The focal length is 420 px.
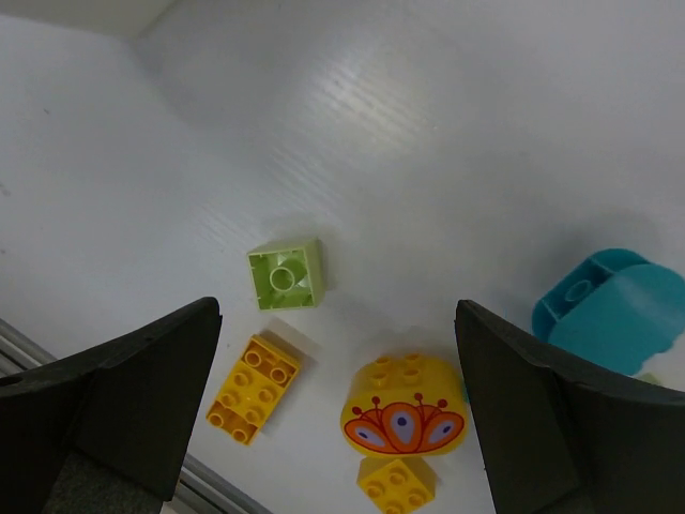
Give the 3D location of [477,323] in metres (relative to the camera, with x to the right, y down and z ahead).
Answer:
(0.036, 0.020, 0.121)

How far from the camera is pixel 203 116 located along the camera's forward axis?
21.8 cm

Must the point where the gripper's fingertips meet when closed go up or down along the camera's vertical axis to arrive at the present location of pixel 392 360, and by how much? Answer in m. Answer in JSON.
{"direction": "down", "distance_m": 0.038}

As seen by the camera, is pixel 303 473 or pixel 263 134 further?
pixel 303 473

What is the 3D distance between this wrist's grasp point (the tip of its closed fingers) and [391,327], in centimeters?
8.5

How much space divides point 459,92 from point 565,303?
0.11 meters

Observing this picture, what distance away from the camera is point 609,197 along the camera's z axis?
7.58 inches

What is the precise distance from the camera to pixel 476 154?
199 mm

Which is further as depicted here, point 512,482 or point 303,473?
point 303,473

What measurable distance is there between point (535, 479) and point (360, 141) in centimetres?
16.3

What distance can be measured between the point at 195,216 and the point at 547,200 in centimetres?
18.3

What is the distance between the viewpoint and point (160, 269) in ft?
0.80

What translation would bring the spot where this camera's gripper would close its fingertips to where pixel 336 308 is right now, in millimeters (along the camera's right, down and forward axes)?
(-3, 11, 81)

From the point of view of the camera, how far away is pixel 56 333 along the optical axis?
0.27 meters

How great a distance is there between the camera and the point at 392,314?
225 mm

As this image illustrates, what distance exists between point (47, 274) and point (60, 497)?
236 millimetres

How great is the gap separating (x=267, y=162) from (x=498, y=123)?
0.12 meters

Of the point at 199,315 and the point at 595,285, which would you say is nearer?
the point at 199,315

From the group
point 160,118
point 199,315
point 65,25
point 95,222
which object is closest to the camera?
point 199,315

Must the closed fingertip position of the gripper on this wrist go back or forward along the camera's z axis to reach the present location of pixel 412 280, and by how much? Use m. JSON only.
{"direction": "forward", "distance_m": 0.070}

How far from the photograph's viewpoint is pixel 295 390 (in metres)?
0.25

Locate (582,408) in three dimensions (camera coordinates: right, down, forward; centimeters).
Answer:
(3.7, 2.5, 6.6)

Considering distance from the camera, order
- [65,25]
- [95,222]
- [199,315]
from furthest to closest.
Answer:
[95,222] > [65,25] > [199,315]

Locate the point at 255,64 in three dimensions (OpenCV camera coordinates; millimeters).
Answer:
(-48, -94, 207)

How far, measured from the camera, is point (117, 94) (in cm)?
22.4

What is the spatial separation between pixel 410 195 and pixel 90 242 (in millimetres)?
191

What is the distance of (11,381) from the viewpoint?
7.5 centimetres
